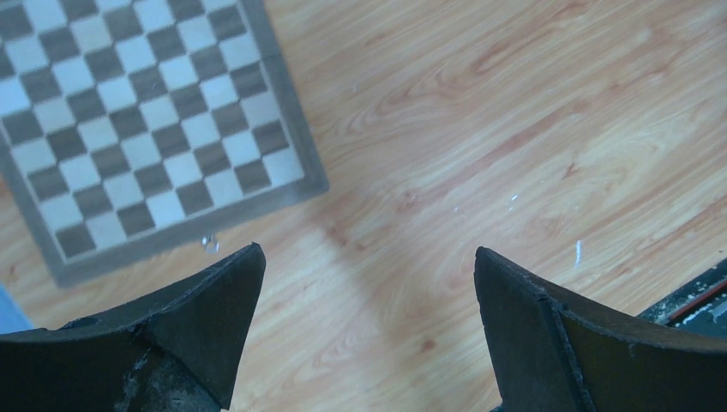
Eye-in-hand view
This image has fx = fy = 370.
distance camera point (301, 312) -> It's 416 mm away.
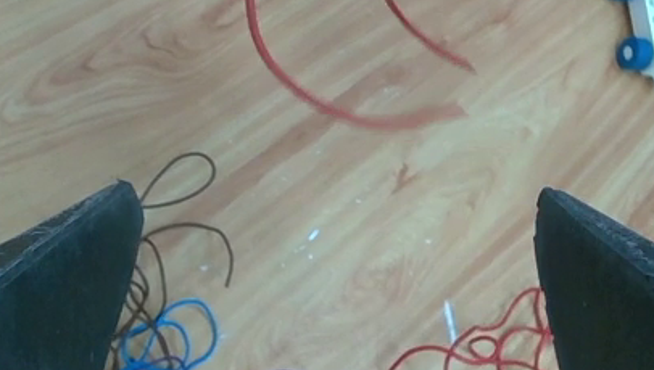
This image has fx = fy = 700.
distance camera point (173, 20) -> It's 437 mm away.
